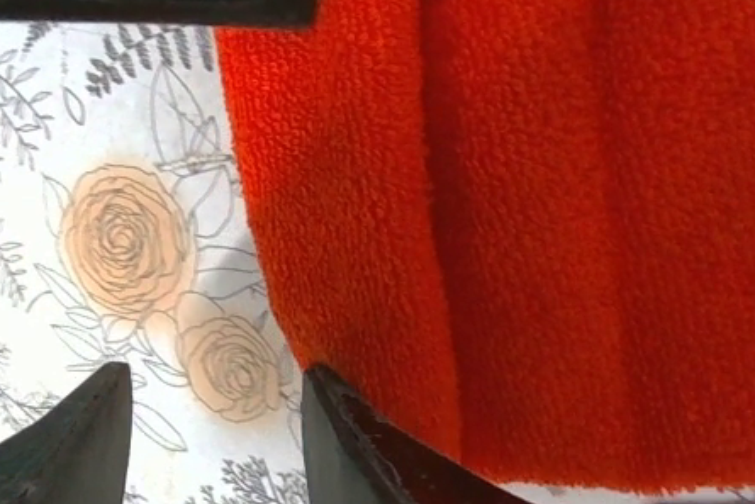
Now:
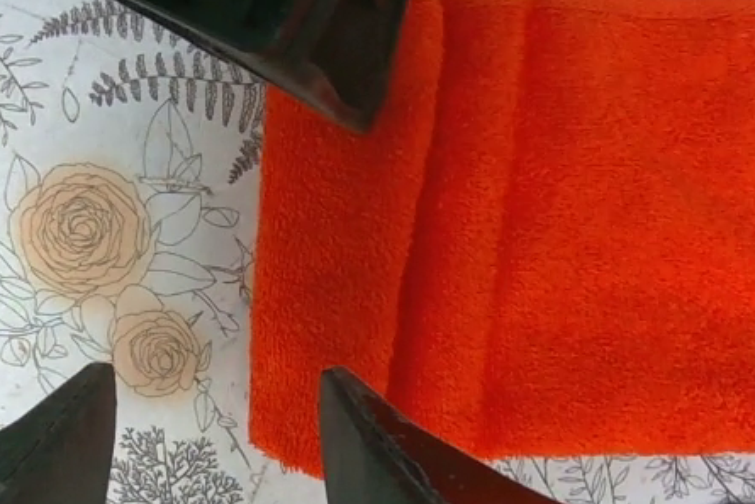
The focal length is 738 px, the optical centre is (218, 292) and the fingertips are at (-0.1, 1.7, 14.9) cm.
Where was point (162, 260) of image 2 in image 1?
[207, 257]
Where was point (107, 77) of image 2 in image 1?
[97, 61]
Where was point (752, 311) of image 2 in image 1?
out of view
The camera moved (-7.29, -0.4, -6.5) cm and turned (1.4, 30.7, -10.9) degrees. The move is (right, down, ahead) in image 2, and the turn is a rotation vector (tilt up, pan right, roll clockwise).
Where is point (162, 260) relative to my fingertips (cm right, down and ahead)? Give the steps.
Same point in image 1: (207, 257)
Lens distortion: small
With the camera's turn undone = (207, 257) rotated by (-1.4, -30.7, 10.9) degrees = (-225, 227)
Disparity in x = -225 − 162 = -387 px
Pixels from centre = -225 − 218 = -443 px
Depth = (focal length × move right − pixels from centre × move ahead) ÷ disparity = (738 × (-7.29) − (-443) × (-6.5)) ÷ (-387) = (-5380.02 − 2879.5) ÷ (-387) = -8259.52 ÷ (-387) = 21.3 cm
Right of the camera = (x − centre x) × depth ÷ focal length = (162 − 218) × 21.3 ÷ 738 = -1.6 cm
Down from the camera = (y − centre y) × depth ÷ focal length = (260 − 292) × 21.3 ÷ 738 = -0.9 cm
From the fingertips = (right, down, depth) − fingertips = (-1.6, -0.9, 21.3) − (-0.1, 1.7, 14.9) = (-1.5, -2.6, 6.4) cm
Would closing now pinch that exact spot? no
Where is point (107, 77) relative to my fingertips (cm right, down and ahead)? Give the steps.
Same point in image 1: (97, 61)
Lens distortion: small
With the camera's turn undone = (97, 61) rotated by (-1.4, -30.7, 10.9) degrees = (-329, -44)
Disparity in x = -329 − 107 = -436 px
Pixels from centre = -329 − 218 = -547 px
Depth = (focal length × move right − pixels from centre × move ahead) ÷ disparity = (738 × (-7.29) − (-547) × (-6.5)) ÷ (-436) = (-5380.02 − 3555.5) ÷ (-436) = -8935.52 ÷ (-436) = 20.5 cm
Right of the camera = (x − centre x) × depth ÷ focal length = (107 − 218) × 20.5 ÷ 738 = -3.1 cm
Down from the camera = (y − centre y) × depth ÷ focal length = (77 − 292) × 20.5 ÷ 738 = -6.0 cm
From the fingertips = (right, down, depth) − fingertips = (-3.1, -6.0, 20.5) − (-0.1, 1.7, 14.9) = (-3.0, -7.7, 5.6) cm
Would closing now pinch that exact spot? no
